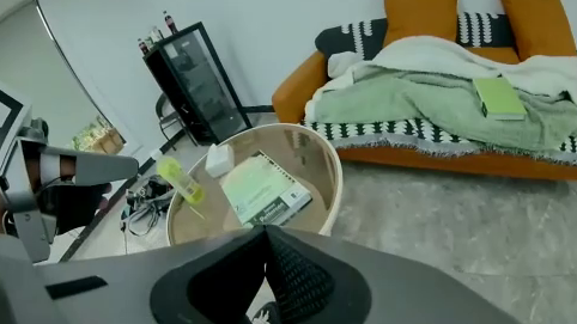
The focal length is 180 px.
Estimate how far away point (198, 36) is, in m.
1.295
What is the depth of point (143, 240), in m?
1.243
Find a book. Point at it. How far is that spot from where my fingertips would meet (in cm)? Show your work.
Where the fingertips would meet: pixel (254, 222), depth ≈ 10.7 cm
Book: pixel (263, 194), depth ≈ 44.8 cm
Ahead = object depth − fingertip depth = 44.8 − 10.7 = 34.1 cm
Right of the fingertips ≈ 0.3 cm
Down from the fingertips ≈ 9.1 cm
Distance = √(ahead² + right² + down²) = √(34.1² + 0.3² + 9.1²) = 35.3 cm
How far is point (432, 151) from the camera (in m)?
0.495
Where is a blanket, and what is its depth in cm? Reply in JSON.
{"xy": [420, 75], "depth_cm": 61.9}
